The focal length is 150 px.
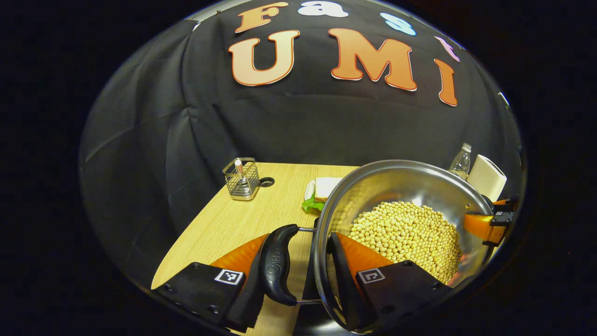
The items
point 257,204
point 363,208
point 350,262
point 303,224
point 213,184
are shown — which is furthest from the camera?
point 213,184

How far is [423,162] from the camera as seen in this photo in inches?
21.07

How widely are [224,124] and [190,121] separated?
6.97 inches

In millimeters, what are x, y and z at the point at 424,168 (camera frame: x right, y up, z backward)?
(181, 0, -156)

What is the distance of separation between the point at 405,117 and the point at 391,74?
213 mm

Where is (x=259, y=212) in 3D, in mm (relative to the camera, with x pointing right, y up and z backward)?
(-103, -133, -376)

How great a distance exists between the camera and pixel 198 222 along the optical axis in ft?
1.05

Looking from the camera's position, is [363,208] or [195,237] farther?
[195,237]

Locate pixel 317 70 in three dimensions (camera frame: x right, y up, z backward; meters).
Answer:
(0.075, 0.416, -0.440)

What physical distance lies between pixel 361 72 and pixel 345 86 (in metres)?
0.10

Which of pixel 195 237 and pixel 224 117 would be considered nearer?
pixel 195 237

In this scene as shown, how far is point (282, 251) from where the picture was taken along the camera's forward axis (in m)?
0.09

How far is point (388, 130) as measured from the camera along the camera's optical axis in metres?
0.52

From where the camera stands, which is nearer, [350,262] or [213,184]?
[350,262]

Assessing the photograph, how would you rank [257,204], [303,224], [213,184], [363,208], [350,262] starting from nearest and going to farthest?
[350,262], [363,208], [303,224], [257,204], [213,184]

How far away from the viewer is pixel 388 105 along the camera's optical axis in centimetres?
46.3

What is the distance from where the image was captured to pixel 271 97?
0.53 m

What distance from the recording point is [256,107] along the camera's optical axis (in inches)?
21.82

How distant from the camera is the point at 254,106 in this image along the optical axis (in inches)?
21.75

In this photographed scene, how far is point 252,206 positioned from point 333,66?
2.007 ft

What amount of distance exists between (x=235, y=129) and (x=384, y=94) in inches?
26.29

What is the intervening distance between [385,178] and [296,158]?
0.54 m

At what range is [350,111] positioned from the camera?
0.52 metres
